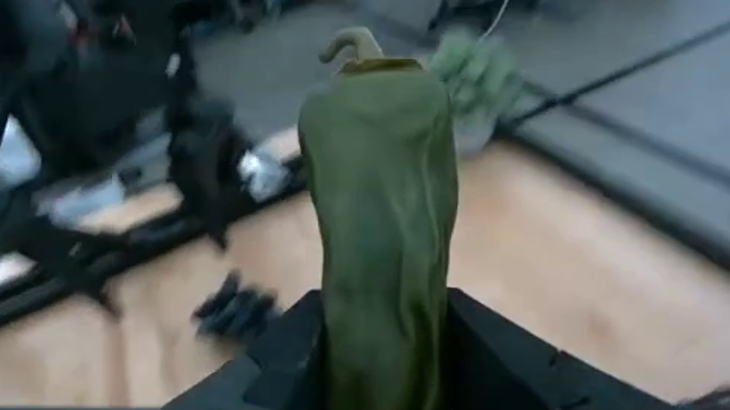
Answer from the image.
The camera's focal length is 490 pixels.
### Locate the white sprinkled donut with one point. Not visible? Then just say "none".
none

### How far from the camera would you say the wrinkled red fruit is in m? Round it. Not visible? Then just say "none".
none

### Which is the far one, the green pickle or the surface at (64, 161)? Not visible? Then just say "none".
the surface at (64, 161)

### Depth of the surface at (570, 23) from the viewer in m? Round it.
about 2.88 m

